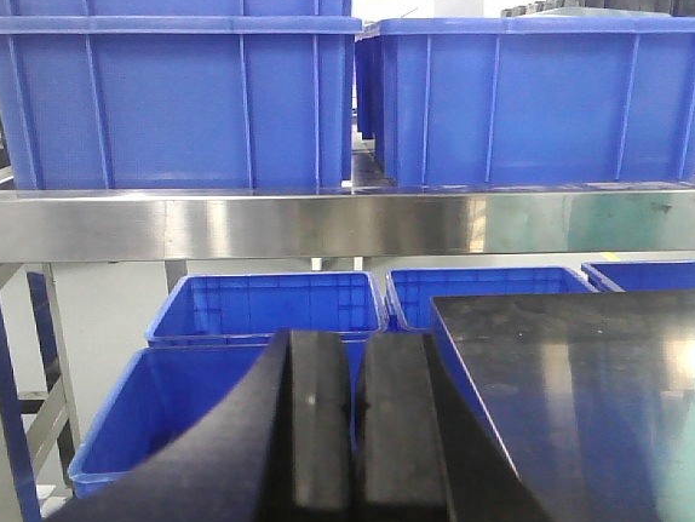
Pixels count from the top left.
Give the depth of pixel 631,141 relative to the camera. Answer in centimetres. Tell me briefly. In camera coordinates, pixel 631,141 has a depth of 62.6 centimetres.
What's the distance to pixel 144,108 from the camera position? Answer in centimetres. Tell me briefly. Pixel 144,108 sits 55.3 centimetres from the camera.
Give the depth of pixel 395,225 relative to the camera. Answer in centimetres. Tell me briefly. The estimated depth of pixel 395,225 from the camera is 56.0 centimetres.
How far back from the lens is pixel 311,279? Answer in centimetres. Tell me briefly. From where the picture was taken, pixel 311,279 is about 136.1 centimetres away.
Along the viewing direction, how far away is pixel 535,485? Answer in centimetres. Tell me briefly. The distance from the camera to pixel 535,485 is 34.2 centimetres.
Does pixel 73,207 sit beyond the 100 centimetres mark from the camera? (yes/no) no
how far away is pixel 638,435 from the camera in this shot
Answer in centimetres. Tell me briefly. In this image, the depth of pixel 638,435 is roughly 38.2 centimetres.
